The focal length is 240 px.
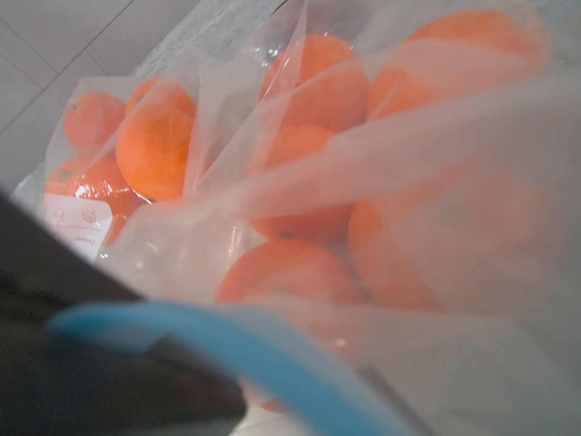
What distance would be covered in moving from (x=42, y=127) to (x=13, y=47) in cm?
11.5

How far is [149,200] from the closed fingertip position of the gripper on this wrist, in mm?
153

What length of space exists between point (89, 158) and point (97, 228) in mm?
68

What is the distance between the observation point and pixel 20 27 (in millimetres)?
350

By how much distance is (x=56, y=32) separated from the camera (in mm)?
380

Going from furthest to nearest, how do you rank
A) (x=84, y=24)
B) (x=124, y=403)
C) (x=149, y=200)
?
(x=84, y=24) > (x=149, y=200) > (x=124, y=403)

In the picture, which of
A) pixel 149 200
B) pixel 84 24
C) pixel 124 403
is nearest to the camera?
pixel 124 403

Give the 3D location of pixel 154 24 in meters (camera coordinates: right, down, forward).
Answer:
(-0.268, -0.353, 0.467)

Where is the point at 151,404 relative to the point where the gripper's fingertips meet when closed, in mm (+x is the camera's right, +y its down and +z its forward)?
(-16, -24, -54)

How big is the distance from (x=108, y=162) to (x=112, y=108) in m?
0.09

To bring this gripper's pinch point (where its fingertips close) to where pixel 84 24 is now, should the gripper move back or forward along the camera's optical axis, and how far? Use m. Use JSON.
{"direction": "forward", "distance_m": 0.305}

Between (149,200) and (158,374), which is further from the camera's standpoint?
(149,200)

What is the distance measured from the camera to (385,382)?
0.08 metres

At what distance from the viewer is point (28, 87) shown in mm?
382

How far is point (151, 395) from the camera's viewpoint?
40mm

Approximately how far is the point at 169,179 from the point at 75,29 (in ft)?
1.43

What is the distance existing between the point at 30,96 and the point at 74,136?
31.1 centimetres

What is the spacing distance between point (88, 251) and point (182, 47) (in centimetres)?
37.6

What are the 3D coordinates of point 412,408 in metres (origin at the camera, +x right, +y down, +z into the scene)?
(0.033, 0.049, 0.069)

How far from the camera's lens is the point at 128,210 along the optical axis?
18.1 centimetres

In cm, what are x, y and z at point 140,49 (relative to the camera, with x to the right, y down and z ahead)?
(-29.8, -31.0, 46.9)

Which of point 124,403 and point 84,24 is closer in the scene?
point 124,403

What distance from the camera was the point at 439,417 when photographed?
122 mm

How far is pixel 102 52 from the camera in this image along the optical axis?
43.1 cm

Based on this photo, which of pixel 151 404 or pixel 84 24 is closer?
pixel 151 404

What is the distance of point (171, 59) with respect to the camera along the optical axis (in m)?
0.40
